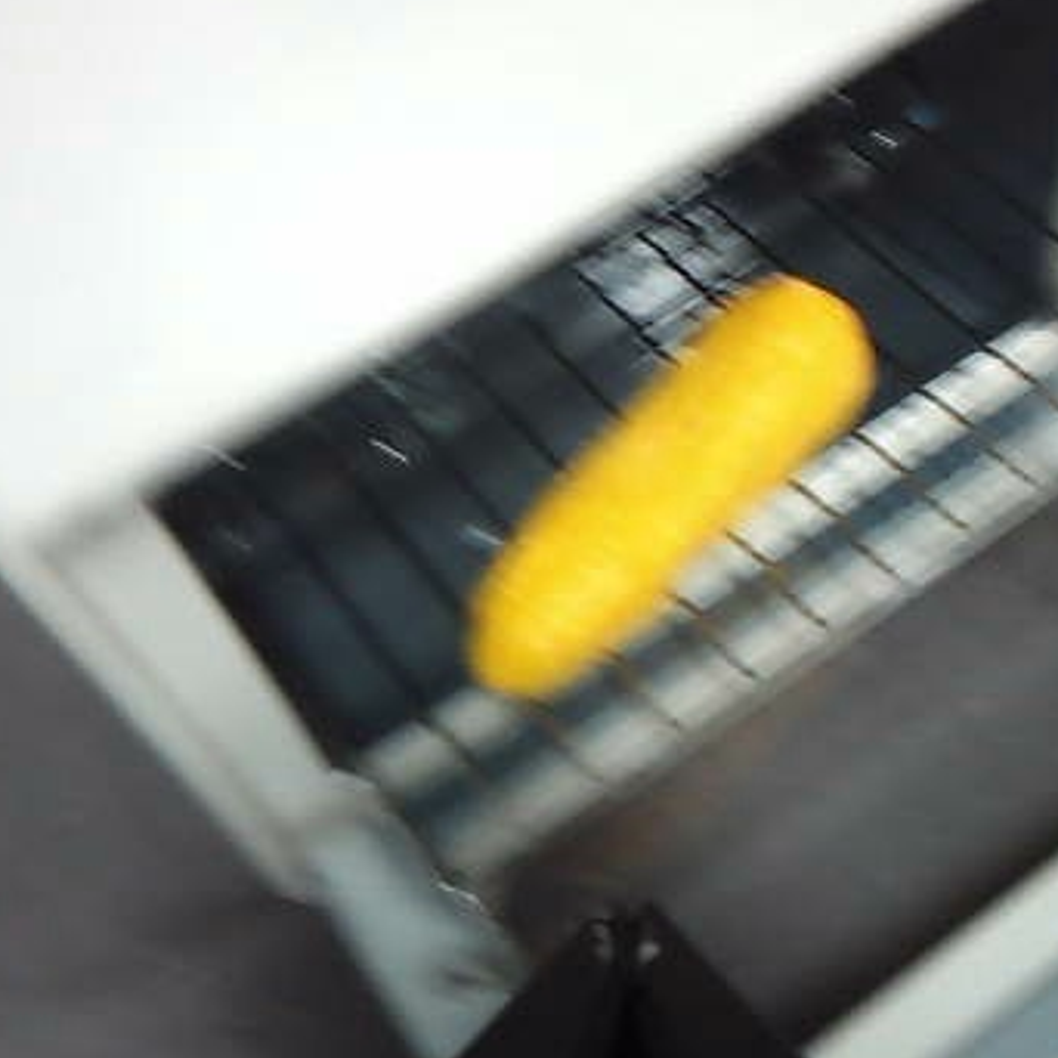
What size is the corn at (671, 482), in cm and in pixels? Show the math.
Actual size ≈ 13.3 cm
Edge pixels: (478, 682), (846, 302)
Size in the image = √((846 - 478)² + (682 - 302)²) = 529 px
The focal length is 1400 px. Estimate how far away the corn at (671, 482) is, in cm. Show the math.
Depth = focal length · actual size / size in the image = 1400 · 13.3 / 529 = 35.2 cm
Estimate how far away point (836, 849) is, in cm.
41.0
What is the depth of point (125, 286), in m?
0.275
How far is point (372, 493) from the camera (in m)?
0.428
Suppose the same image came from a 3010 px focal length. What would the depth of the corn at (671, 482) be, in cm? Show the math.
Depth = focal length · actual size / size in the image = 3010 · 13.3 / 529 = 75.7 cm
